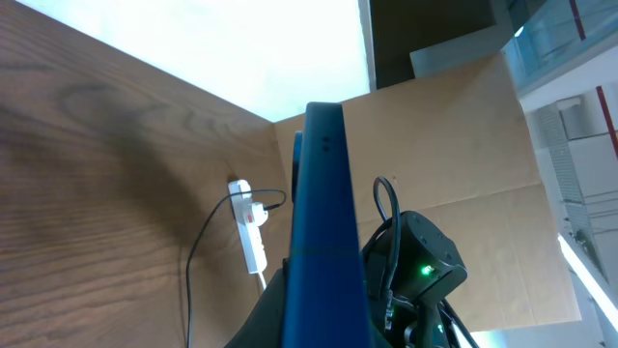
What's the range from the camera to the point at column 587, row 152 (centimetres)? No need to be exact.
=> It's 301 cm away.
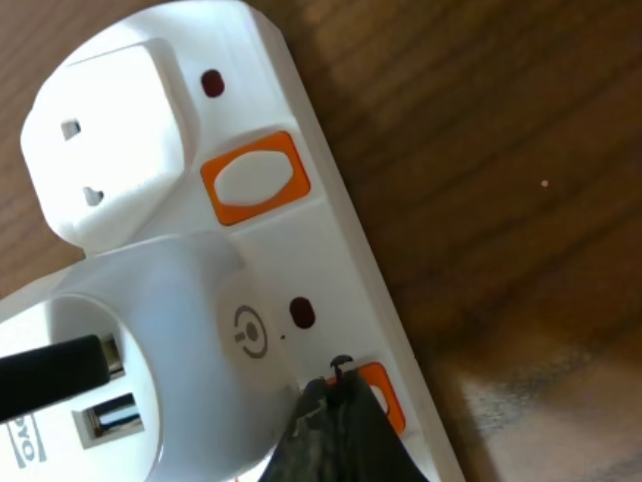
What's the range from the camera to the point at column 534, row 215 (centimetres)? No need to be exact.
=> It's 10 cm away.
